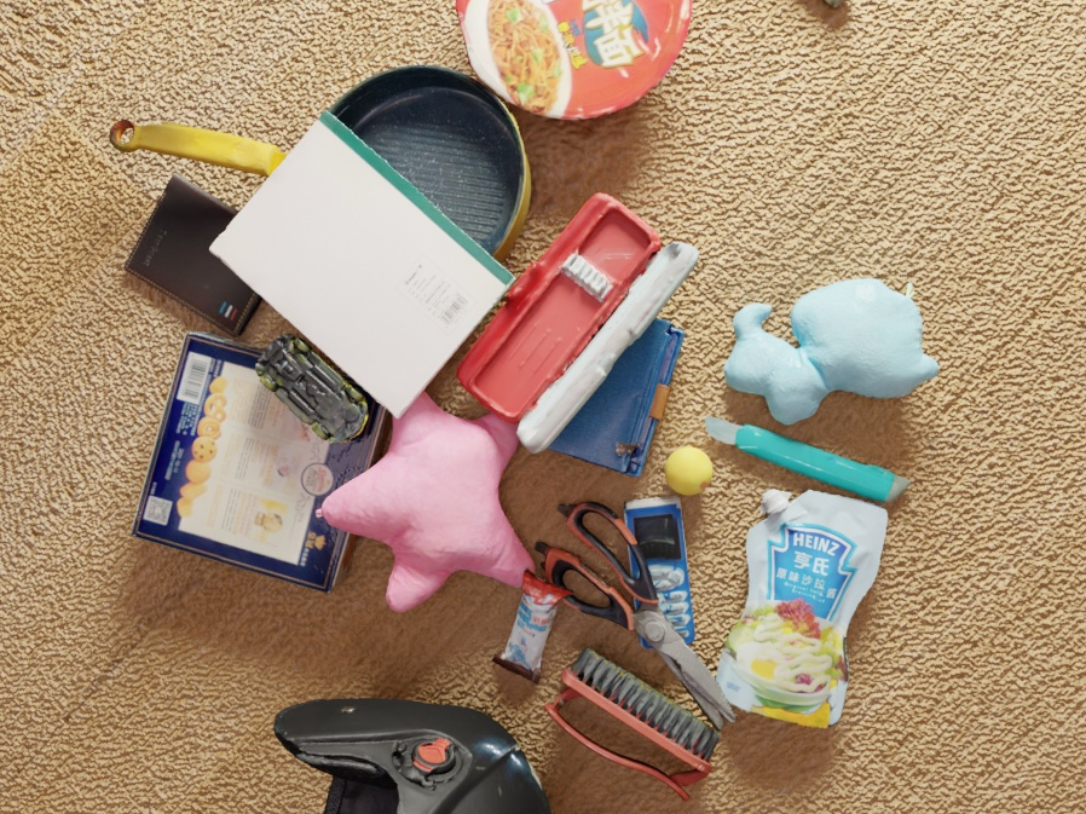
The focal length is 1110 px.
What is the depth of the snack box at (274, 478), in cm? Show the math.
Opposite edges: (166, 405), (371, 466)
Actual size parallel to the image plane ~ 18.2 cm
Size in the image = sqrt((371 - 166)**2 + (466 - 405)**2) = 214 px
Distance = focal length * actual size / size in the image = 1110 * 18.2 / 214 = 94.4 cm
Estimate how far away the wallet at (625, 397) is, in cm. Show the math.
Opposite edges: (659, 318), (605, 467)
Actual size parallel to the image plane ~ 13.3 cm
Size in the image = sqrt((659 - 605)**2 + (467 - 318)**2) = 158 px
Distance = focal length * actual size / size in the image = 1110 * 13.3 / 158 = 93.4 cm
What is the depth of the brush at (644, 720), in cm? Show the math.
Opposite edges: (561, 676), (711, 767)
Actual size parallel to the image plane ~ 14.5 cm
Size in the image = sqrt((711 - 561)**2 + (767 - 676)**2) = 175 px
Distance = focal length * actual size / size in the image = 1110 * 14.5 / 175 = 92.0 cm
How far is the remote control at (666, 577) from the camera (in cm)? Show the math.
Opposite edges: (668, 497), (687, 644)
Actual size parallel to the image plane ~ 12.5 cm
Size in the image = sqrt((687 - 668)**2 + (644 - 497)**2) = 148 px
Distance = focal length * actual size / size in the image = 1110 * 12.5 / 148 = 93.8 cm
